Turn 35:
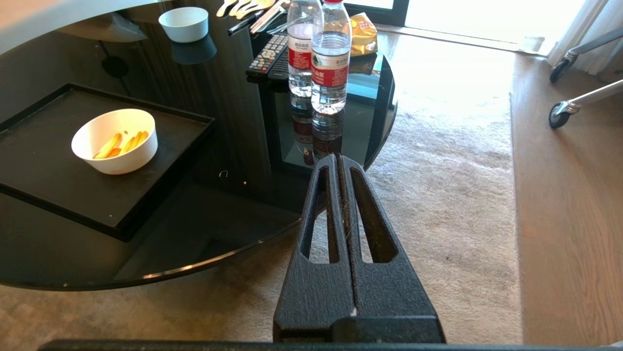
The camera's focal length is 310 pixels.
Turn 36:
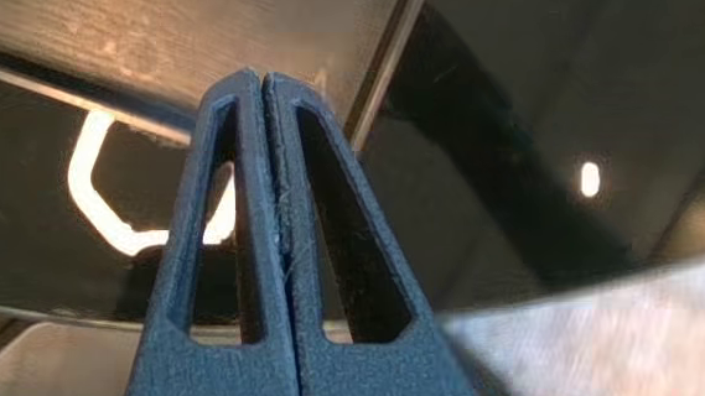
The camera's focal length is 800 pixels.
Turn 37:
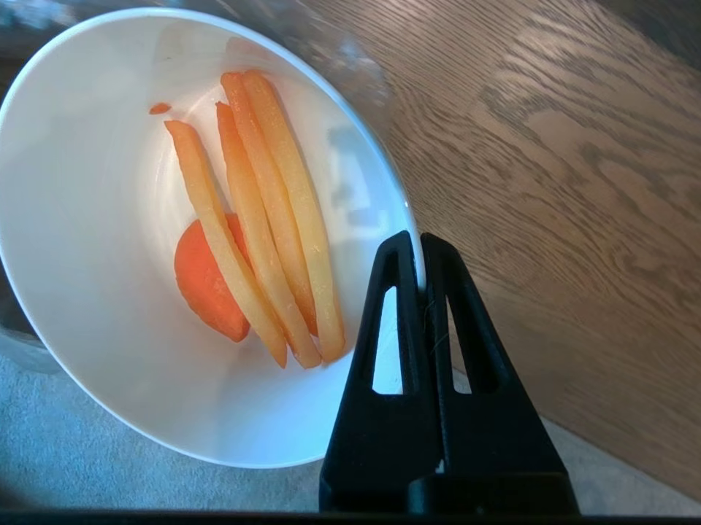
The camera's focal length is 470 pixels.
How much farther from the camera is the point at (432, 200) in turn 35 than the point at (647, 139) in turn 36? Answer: 0.715m.
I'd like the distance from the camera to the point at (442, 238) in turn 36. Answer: 0.299m.
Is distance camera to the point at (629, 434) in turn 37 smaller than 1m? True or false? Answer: True.
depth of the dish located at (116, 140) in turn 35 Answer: 0.529m.
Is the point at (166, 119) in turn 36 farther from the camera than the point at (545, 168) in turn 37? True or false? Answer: False.
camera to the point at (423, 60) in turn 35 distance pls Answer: 1.582m.
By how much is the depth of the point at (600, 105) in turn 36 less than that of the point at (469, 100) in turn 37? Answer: 0.205m.
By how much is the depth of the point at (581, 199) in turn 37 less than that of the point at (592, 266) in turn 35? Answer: 0.340m.
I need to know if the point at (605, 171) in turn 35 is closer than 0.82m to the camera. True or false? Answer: False.
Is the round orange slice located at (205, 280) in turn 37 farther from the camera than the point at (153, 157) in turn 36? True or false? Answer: False.
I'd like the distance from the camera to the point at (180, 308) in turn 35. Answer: 0.783m.
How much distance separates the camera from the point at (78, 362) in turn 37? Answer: 0.145m.
